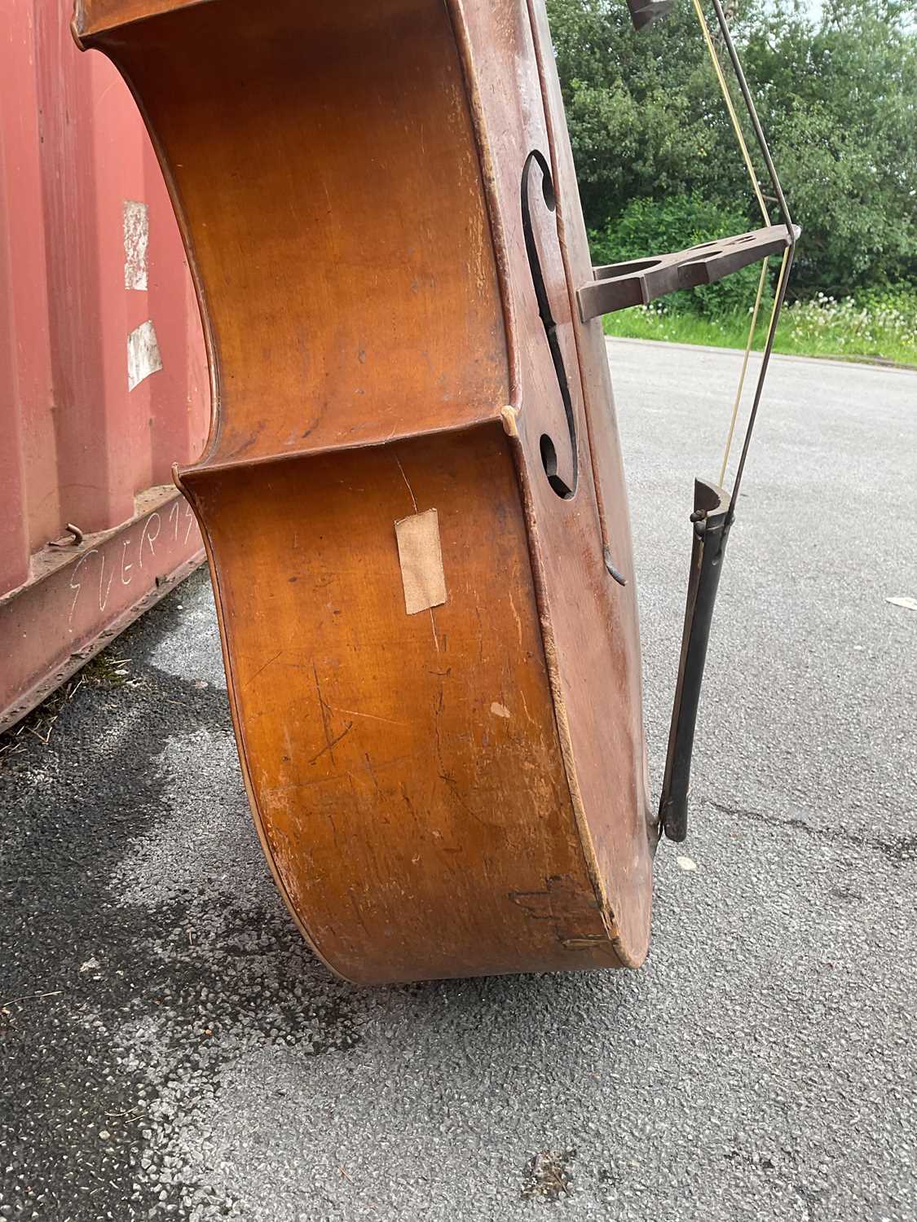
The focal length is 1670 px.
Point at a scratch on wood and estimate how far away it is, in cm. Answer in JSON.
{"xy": [324, 716], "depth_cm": 96.1}
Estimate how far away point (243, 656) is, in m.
0.963
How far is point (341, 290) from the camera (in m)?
0.965
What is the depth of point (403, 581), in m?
0.941
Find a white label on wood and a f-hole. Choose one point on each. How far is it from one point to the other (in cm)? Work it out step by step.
White label on wood: pixel (421, 561), depth ≈ 93.5 cm
F-hole: pixel (547, 320), depth ≈ 101.9 cm
Offset in the image plane ≈ 16.8 cm
Depth offset = 101.9 − 93.5 = 8.4 cm
Distance = √(offset in the image plane² + depth offset²) = √(16.8² + 8.4²) = 18.8 cm
